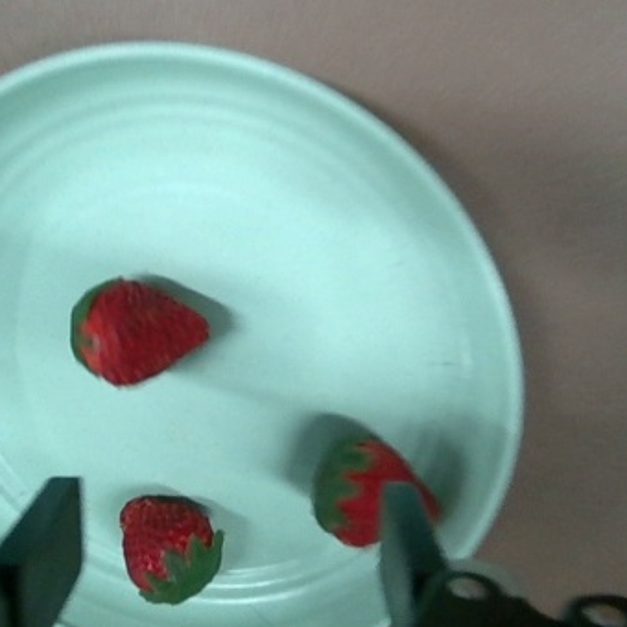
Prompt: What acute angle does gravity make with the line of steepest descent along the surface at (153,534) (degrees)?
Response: 42

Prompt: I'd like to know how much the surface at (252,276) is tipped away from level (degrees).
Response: 1

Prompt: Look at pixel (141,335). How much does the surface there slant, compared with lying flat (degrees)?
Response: 39

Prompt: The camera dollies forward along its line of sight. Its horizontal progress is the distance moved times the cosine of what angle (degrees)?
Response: 70

